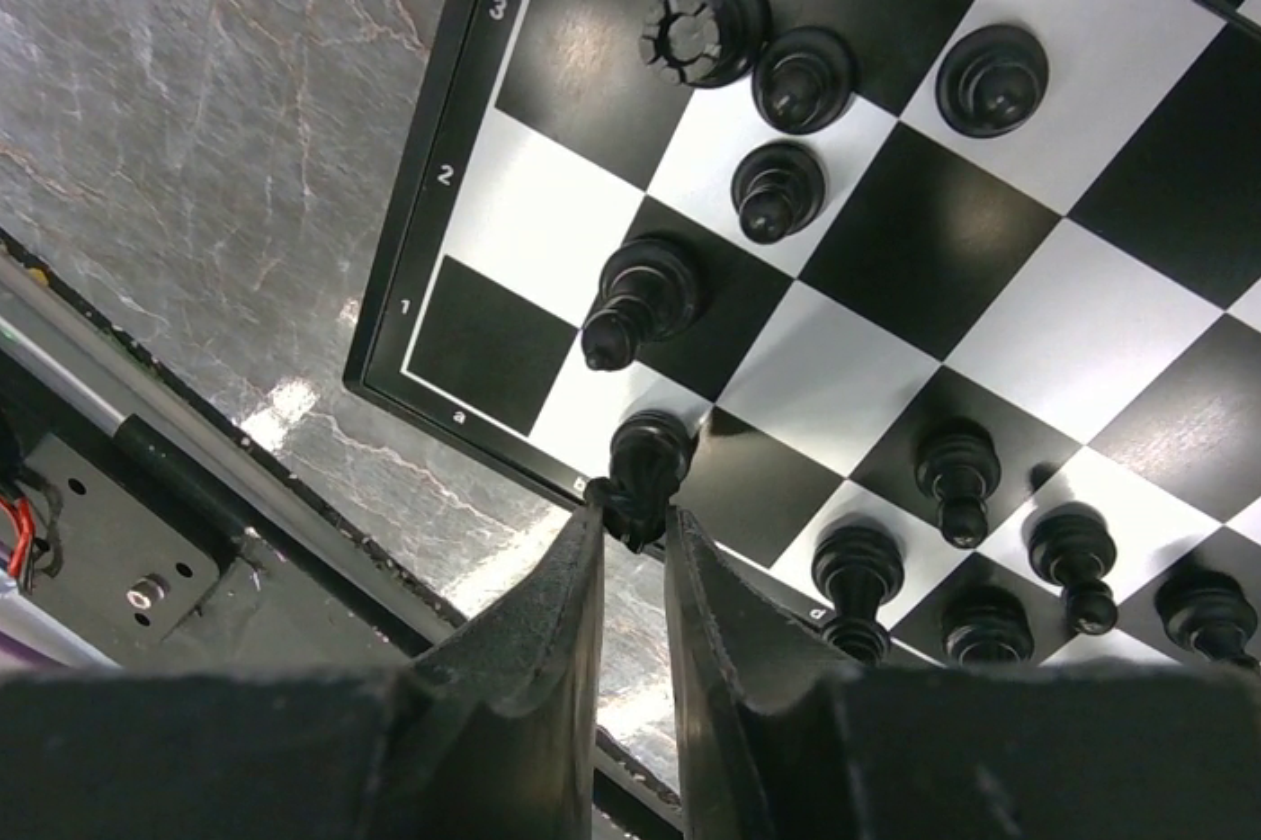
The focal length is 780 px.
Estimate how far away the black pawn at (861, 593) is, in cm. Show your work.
Real size: about 1.6 cm
Opposite edges: (815, 583), (889, 600)
Size in the image = sqrt((889 - 815)^2 + (600 - 583)^2) = 76 px
Depth = focal length * real size / size in the image = 780 * 1.6 / 76 = 16.4 cm
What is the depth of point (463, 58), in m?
0.138
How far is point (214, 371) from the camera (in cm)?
21.4
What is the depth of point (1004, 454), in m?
0.151
